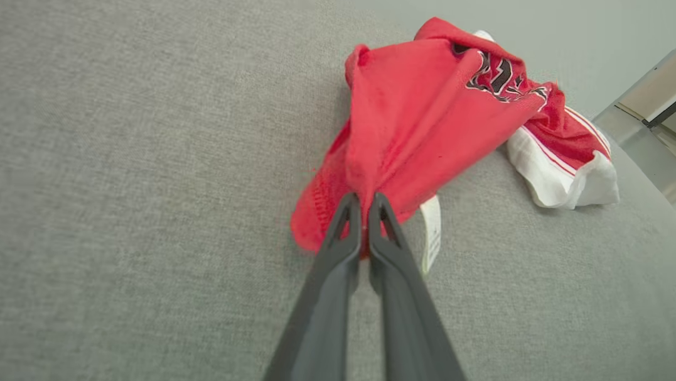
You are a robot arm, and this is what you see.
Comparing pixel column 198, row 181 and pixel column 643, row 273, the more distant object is pixel column 643, row 273.
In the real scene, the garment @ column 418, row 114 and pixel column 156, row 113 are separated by 138 mm, point to point.
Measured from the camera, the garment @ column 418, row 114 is 174 mm away.
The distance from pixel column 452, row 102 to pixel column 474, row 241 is 91 mm.
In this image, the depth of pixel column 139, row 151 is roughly 142 mm.
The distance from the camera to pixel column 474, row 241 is 193 mm.
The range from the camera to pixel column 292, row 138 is 180 mm.
